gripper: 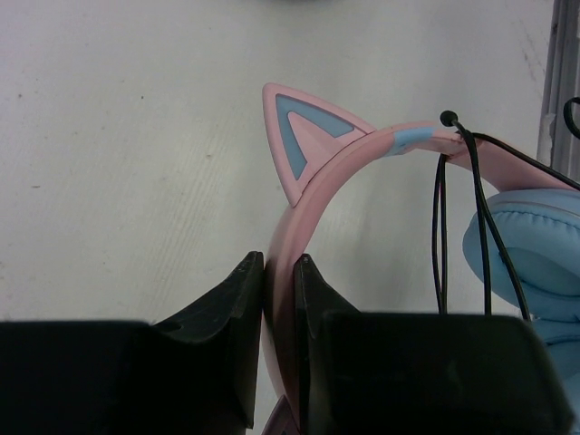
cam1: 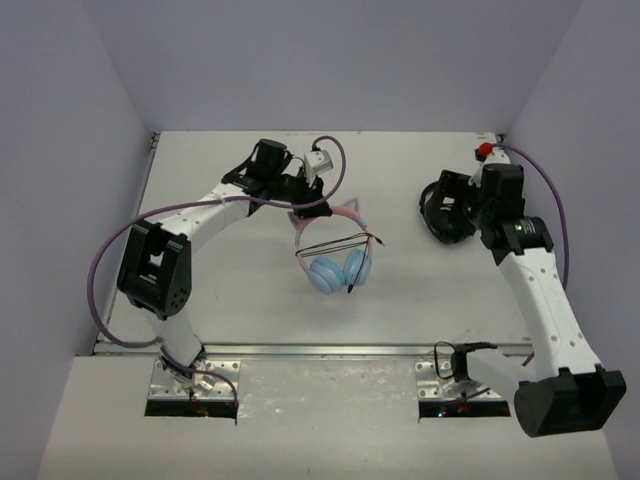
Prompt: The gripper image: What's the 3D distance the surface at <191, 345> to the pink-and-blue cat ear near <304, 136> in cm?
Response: 11.2

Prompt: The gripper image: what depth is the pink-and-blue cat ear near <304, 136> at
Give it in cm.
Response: 14.2

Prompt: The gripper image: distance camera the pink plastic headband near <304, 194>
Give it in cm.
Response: 13.8

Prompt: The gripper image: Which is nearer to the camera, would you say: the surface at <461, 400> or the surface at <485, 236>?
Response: surface at <461, 400>

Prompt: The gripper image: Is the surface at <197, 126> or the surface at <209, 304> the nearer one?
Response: surface at <209, 304>

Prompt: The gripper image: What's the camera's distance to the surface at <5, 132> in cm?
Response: 24.7

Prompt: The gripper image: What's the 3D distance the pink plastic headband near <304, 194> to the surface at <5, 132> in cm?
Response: 24.0

